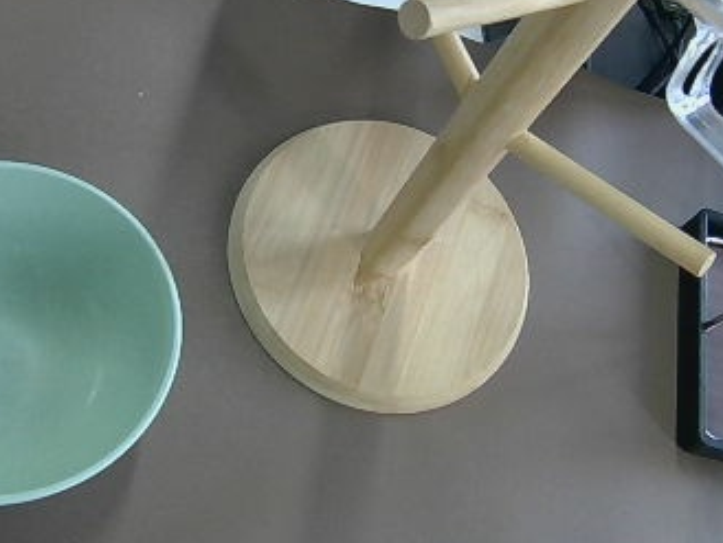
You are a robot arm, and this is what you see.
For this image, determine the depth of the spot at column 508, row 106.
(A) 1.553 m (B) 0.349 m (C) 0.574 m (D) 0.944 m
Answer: (B) 0.349 m
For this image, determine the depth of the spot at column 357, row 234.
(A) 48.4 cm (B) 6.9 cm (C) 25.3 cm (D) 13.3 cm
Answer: (A) 48.4 cm
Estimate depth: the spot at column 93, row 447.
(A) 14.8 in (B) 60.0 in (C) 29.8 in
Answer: (A) 14.8 in
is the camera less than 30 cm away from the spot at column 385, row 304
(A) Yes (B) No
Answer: (B) No
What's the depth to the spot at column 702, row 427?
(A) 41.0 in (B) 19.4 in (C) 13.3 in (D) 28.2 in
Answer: (B) 19.4 in
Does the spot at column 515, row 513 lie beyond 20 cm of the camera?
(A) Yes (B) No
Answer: (A) Yes
